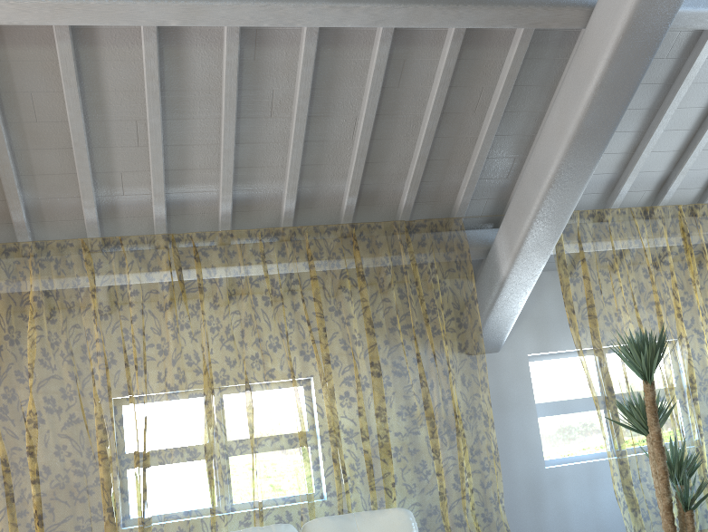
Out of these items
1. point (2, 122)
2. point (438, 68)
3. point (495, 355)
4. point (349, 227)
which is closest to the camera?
point (2, 122)

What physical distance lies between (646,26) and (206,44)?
2.33m

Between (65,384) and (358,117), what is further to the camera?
(65,384)

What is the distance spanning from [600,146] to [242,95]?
2.16 meters

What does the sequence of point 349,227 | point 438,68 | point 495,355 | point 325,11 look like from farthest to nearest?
point 349,227 > point 495,355 > point 438,68 > point 325,11

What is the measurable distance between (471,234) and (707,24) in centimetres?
210

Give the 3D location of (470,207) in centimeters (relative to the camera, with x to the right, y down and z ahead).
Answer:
(86, -43, 596)

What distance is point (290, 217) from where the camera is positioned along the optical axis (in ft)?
18.1

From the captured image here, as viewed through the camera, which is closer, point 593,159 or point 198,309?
point 593,159

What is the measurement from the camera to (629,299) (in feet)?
39.9

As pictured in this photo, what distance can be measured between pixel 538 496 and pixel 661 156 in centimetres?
279

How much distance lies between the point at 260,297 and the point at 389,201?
5.88 m

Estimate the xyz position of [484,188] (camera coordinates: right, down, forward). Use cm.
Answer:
(95, -56, 583)

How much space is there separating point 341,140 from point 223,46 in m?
1.04

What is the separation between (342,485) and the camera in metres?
10.3

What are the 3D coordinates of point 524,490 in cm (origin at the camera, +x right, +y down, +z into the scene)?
(136, 179, 634)

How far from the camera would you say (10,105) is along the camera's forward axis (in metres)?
4.44

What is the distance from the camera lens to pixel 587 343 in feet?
38.5

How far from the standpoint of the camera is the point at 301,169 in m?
5.29

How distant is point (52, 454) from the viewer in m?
10.5

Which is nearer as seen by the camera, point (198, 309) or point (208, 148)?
point (208, 148)

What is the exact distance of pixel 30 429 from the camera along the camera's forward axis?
1525cm

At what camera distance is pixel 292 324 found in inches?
445
